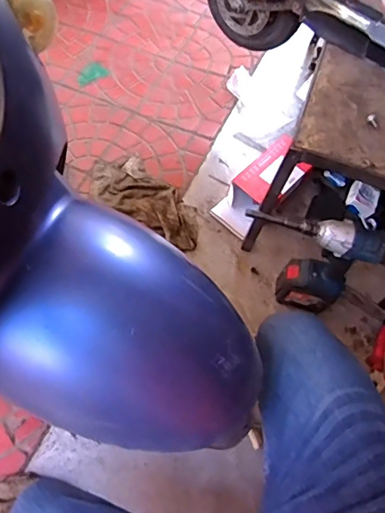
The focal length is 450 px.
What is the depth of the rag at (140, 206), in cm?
110.4
